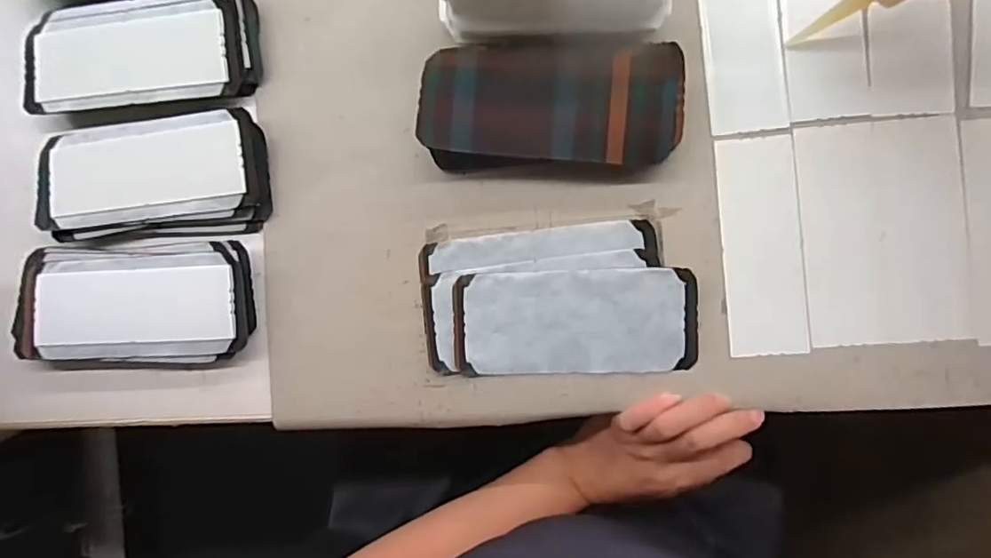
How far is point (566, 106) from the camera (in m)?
0.388
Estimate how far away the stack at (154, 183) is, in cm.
43.5
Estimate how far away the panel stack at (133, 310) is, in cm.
43.3
